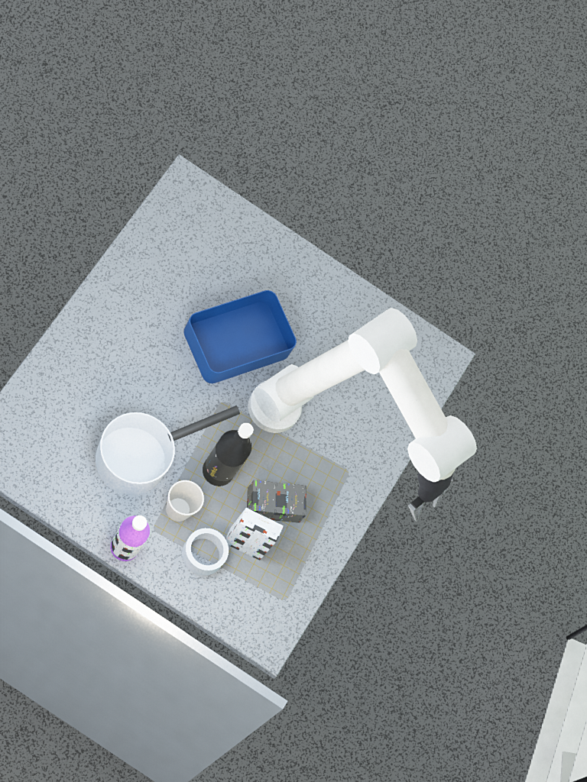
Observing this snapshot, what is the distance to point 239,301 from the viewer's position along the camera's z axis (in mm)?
4380

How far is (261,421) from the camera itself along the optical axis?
4.313m

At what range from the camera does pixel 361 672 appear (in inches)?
200.94

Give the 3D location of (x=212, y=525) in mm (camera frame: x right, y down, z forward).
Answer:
(-188, 309, 4231)

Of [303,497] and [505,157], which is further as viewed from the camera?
[505,157]

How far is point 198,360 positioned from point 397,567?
1.187 m

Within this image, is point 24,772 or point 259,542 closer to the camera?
point 259,542

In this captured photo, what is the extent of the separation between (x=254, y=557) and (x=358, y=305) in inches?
27.95

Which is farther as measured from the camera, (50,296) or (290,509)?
(50,296)

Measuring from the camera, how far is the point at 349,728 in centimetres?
504.0

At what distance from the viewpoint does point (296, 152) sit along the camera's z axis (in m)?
5.621

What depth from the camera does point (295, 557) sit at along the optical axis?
4.254 meters

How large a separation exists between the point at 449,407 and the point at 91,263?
3.737 feet

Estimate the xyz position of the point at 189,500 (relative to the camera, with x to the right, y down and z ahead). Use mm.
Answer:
(-240, 252, 4217)

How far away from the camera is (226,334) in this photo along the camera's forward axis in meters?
4.402

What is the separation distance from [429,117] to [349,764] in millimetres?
2054

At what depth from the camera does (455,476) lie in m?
5.378
